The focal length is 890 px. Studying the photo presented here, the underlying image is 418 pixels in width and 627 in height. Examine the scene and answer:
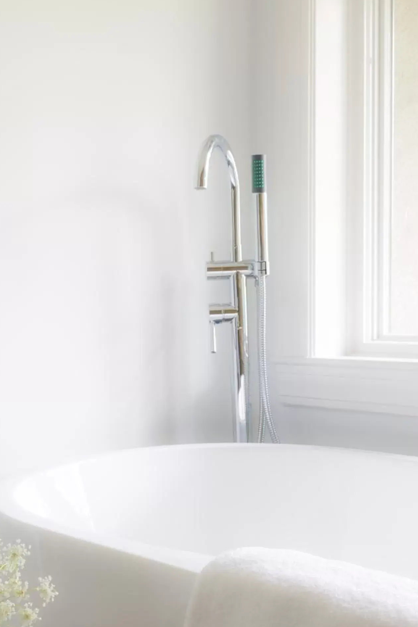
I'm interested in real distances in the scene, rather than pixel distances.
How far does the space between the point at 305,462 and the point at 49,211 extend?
768mm

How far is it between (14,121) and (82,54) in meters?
0.26

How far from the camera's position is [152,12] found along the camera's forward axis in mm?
2129

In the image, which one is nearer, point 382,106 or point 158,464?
point 158,464

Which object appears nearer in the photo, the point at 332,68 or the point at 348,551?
the point at 348,551

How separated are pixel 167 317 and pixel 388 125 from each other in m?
0.77

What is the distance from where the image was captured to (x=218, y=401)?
2.31 meters

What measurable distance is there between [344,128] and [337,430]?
78 cm

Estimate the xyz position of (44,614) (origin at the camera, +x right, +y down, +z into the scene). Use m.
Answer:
(-0.23, 0.43, 1.24)

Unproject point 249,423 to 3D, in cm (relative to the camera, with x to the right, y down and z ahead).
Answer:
(11, 29, 239)

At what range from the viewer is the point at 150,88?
2124mm

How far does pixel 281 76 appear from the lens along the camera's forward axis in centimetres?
230

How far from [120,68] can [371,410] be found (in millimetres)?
972

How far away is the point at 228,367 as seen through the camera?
2.33m

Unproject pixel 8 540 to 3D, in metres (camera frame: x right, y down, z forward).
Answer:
(-0.30, 0.34, 1.33)

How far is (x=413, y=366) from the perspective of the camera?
1.98m

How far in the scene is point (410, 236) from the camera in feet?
7.52

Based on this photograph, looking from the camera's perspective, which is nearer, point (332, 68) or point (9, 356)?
point (9, 356)

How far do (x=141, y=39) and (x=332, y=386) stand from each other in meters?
0.94

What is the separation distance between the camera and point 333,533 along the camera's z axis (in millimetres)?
1850

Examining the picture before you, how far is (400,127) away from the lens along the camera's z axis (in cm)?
232
